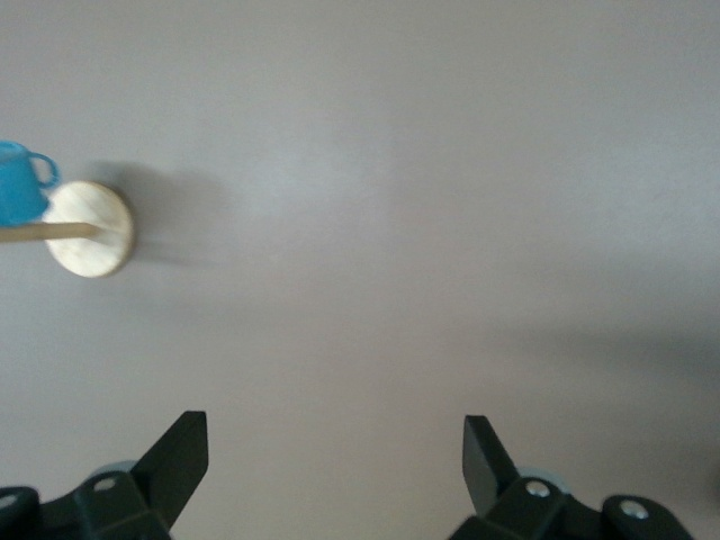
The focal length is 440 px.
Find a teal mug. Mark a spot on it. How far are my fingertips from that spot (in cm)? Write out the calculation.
Where the fingertips would meet: at (336, 439), depth ≈ 16.4 cm
Teal mug: at (19, 186), depth ≈ 45.2 cm
Forward = object depth - fingertip depth = 45.2 - 16.4 = 28.8 cm
Right of the fingertips ≈ -35.0 cm
Down from the fingertips ≈ -15.5 cm
Straight-line distance = sqrt(forward^2 + right^2 + down^2) = sqrt(28.8^2 + (-35.0)^2 + (-15.5)^2) = 47.9 cm
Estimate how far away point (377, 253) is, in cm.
52.7
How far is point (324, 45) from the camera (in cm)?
50.5
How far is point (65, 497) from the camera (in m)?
0.11
